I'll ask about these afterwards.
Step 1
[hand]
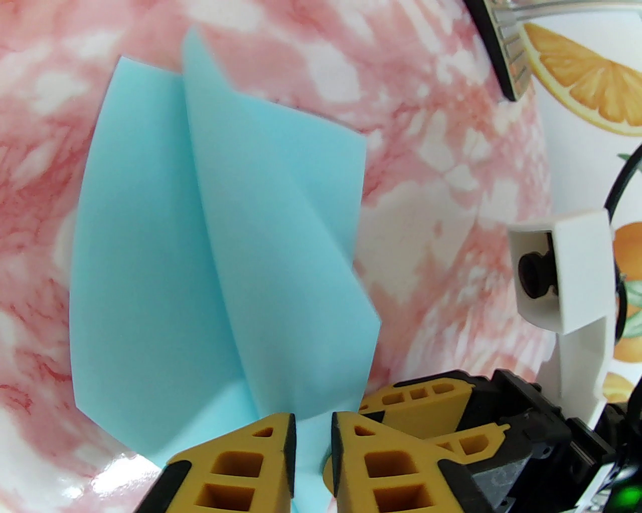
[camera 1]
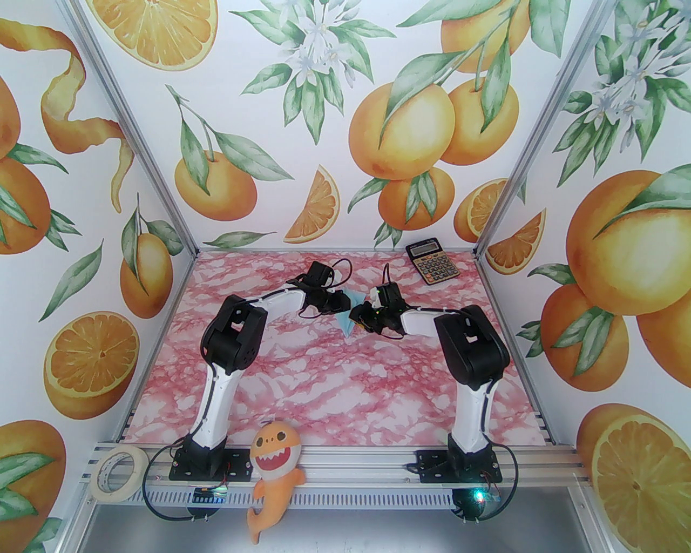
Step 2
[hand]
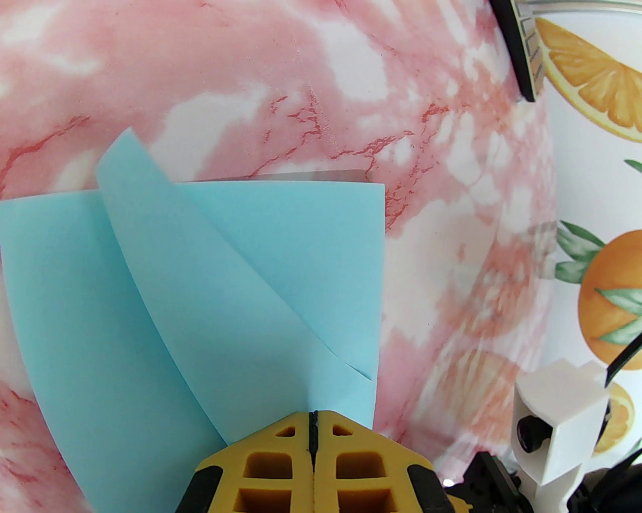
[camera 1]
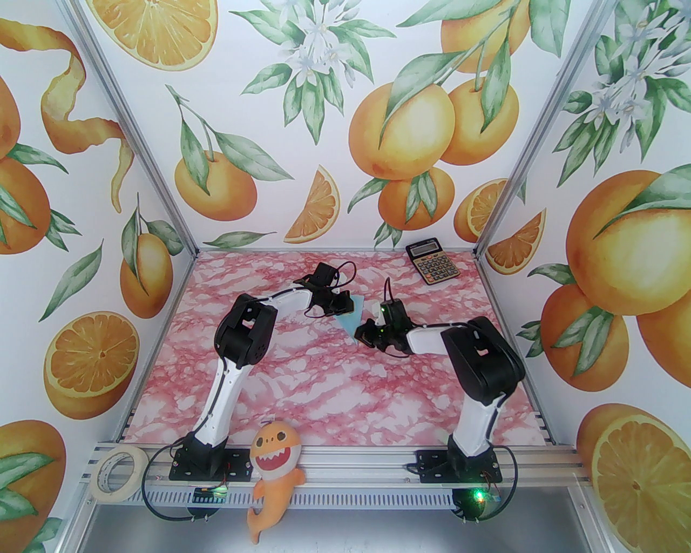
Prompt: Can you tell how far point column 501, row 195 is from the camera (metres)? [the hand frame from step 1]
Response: The camera sees point column 501, row 195 at a depth of 0.24 m.

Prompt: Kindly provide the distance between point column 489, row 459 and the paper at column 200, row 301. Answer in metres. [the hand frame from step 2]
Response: As the crow flies, point column 489, row 459 to the paper at column 200, row 301 is 0.19 m.

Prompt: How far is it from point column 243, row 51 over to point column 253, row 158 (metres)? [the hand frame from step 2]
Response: distance from point column 243, row 51 to point column 253, row 158 is roughly 0.03 m

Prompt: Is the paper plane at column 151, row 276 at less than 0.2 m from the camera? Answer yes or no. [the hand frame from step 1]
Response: yes

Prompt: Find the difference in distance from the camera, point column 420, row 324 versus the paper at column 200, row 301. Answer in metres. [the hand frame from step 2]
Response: The range offset of point column 420, row 324 beyond the paper at column 200, row 301 is 0.06 m.

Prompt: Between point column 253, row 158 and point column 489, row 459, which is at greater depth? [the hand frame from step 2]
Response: Between point column 253, row 158 and point column 489, row 459, the one lying at greater depth is point column 489, row 459.

